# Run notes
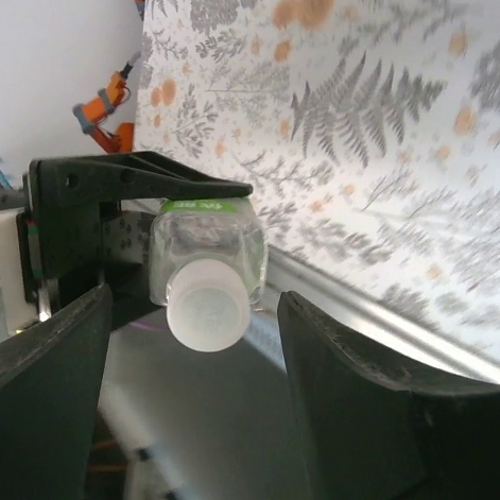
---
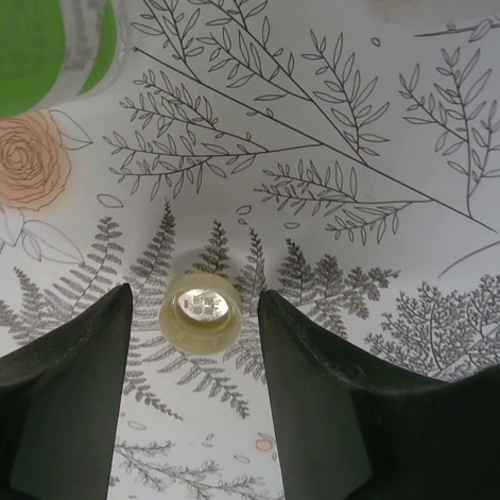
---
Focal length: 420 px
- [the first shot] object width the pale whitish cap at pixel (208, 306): 1.3 inches.
